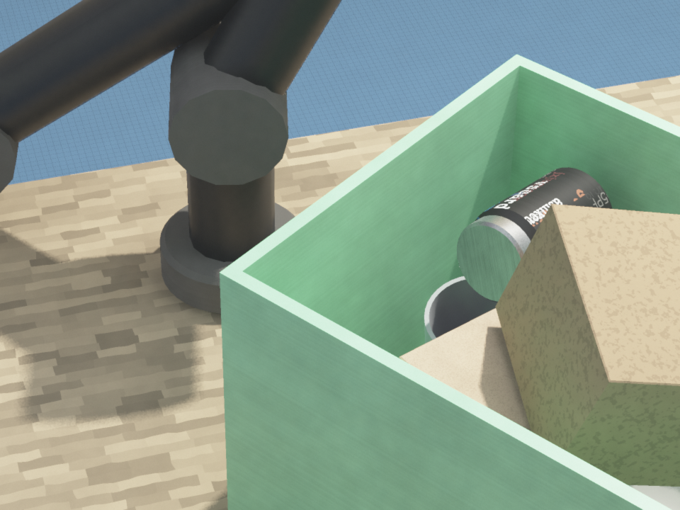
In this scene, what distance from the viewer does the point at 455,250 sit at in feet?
4.519

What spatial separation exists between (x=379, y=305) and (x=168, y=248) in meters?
0.219

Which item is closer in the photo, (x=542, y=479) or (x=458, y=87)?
(x=542, y=479)

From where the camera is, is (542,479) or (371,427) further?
(371,427)

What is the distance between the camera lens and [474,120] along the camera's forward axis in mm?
1318

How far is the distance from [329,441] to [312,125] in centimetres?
158.2

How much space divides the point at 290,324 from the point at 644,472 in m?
0.221

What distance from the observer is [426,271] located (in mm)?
1356

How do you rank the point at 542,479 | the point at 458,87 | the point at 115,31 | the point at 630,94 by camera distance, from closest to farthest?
the point at 542,479 → the point at 115,31 → the point at 630,94 → the point at 458,87

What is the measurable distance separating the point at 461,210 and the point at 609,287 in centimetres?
25.4

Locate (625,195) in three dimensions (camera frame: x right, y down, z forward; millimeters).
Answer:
(191, -40, 1333)

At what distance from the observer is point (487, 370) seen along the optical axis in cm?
119.2

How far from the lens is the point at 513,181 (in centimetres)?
139.7

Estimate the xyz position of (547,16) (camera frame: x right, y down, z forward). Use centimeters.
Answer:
(30.9, -35.4, 295.3)

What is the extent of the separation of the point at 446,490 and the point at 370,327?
21.9 centimetres

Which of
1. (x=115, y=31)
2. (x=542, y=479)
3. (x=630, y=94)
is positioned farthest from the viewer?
(x=630, y=94)

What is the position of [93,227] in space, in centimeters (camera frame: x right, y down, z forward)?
(-19.2, -2.2, 154.8)

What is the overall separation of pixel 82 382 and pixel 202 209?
0.497 ft

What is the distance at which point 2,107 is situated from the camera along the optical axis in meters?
1.453

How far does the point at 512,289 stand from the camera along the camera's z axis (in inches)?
47.08

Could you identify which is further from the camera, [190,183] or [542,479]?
[190,183]

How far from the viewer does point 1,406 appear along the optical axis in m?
1.393

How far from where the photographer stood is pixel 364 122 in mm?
2742
